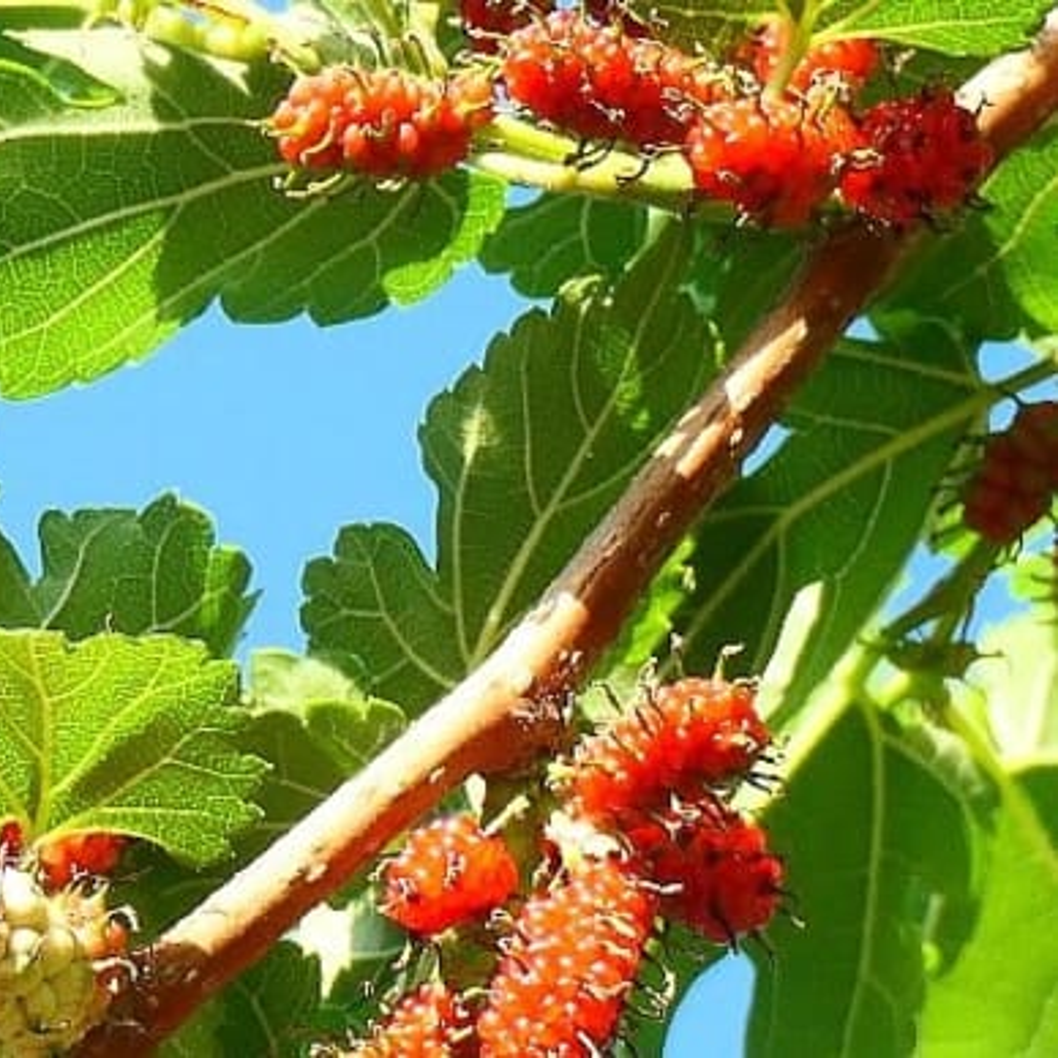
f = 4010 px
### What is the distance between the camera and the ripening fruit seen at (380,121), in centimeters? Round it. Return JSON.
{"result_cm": 40}

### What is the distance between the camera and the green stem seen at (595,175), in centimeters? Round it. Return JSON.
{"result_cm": 42}

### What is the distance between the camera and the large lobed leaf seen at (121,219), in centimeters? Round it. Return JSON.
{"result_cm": 44}

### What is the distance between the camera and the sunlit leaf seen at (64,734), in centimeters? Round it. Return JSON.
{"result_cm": 38}

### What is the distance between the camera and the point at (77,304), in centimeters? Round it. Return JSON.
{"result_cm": 44}

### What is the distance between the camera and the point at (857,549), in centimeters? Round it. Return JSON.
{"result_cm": 46}

